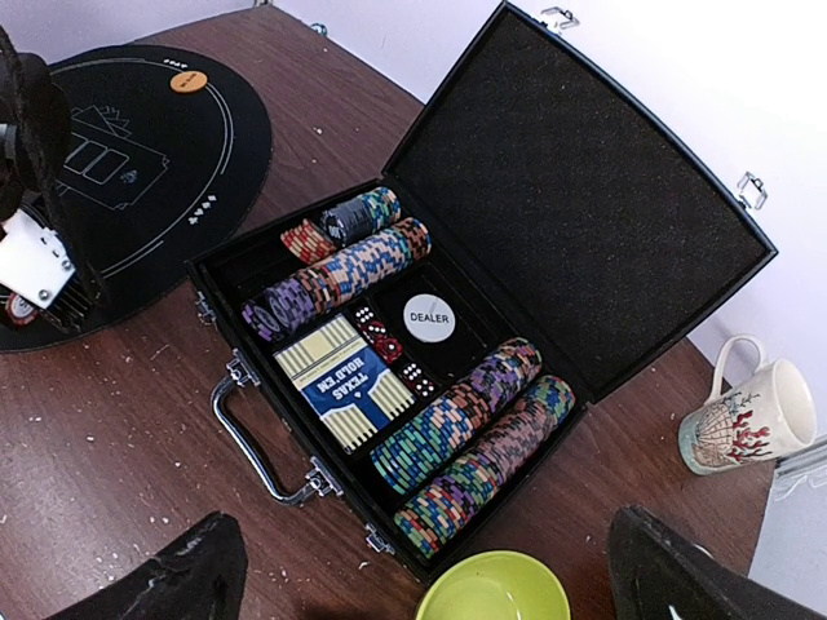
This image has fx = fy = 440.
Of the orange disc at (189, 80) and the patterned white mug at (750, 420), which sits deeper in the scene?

orange disc

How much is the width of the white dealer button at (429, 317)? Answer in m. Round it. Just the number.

0.05

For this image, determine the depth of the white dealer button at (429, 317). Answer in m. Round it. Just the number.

0.38

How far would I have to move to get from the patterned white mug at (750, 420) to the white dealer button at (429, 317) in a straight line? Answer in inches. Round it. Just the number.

13

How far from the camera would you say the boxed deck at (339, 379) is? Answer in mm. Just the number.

308

